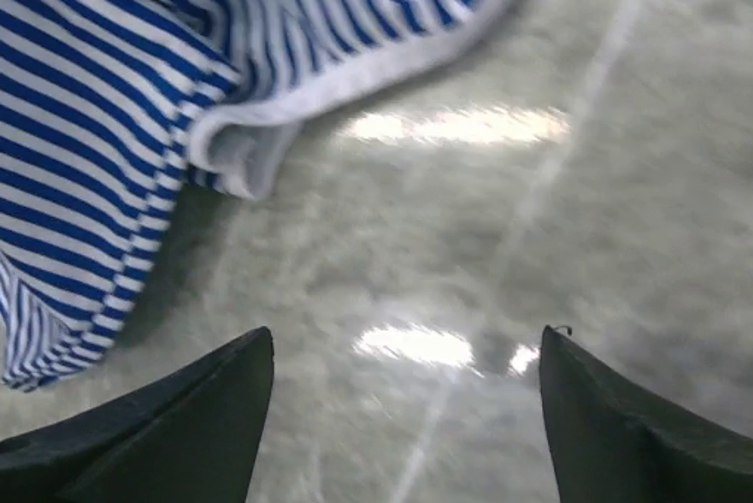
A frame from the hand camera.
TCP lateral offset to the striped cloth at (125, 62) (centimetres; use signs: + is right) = -9.7
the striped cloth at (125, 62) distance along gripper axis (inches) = 3.9
